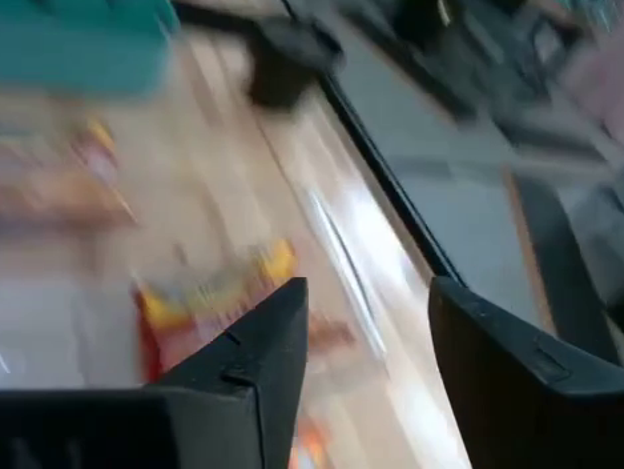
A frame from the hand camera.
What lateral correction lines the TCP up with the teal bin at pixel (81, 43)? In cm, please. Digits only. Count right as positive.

-23.6

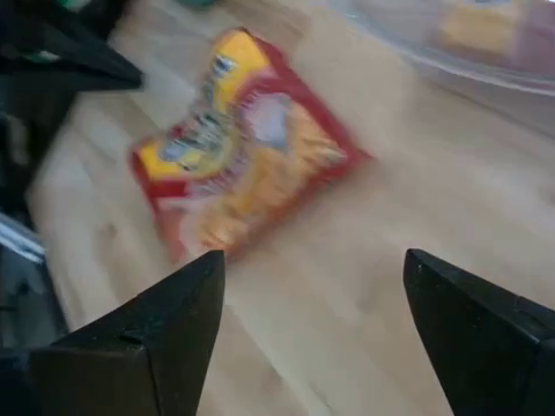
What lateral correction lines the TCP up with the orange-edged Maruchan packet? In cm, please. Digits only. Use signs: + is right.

-2.6

